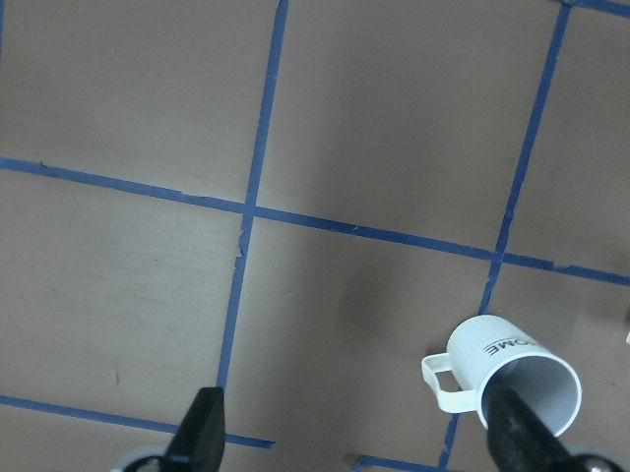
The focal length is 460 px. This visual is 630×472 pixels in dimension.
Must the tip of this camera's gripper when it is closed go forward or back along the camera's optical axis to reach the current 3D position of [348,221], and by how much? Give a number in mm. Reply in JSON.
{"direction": "forward", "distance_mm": 269}

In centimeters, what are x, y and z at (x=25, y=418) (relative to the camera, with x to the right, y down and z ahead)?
(-29.8, 18.4, 46.3)

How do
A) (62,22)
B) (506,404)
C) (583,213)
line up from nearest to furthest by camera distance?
1. (506,404)
2. (62,22)
3. (583,213)

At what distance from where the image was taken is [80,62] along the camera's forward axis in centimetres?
40.1

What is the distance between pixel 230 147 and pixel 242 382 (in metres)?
0.231

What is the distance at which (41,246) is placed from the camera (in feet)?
1.413

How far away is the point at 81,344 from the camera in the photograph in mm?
449

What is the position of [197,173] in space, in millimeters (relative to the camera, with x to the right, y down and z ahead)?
(-111, -59, 420)

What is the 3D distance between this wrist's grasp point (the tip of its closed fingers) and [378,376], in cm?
31.3

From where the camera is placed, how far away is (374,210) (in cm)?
42.8

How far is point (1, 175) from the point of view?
41.8cm

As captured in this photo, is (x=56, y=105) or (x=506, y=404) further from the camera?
(x=56, y=105)

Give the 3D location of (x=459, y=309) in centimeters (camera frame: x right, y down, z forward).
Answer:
(13.8, 7.0, 44.6)

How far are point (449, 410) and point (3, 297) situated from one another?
0.425 meters

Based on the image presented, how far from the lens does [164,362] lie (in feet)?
1.487

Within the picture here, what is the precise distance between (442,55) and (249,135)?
185mm

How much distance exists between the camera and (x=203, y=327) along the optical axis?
0.447 meters

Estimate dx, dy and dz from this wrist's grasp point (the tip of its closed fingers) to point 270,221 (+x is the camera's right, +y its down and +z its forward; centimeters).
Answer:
(-5.7, -7.3, 26.8)

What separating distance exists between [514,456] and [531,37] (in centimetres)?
38.6

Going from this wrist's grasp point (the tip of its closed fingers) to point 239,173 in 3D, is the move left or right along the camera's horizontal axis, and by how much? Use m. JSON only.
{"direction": "left", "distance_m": 0.084}

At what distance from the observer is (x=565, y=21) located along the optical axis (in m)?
0.399

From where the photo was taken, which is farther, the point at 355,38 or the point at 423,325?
the point at 423,325

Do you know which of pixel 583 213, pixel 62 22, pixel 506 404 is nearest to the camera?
pixel 506 404

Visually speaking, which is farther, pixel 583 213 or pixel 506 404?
pixel 583 213

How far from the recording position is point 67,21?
1.294 ft

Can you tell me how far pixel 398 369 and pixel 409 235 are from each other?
0.136 metres

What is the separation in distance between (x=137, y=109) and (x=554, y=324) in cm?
44.5
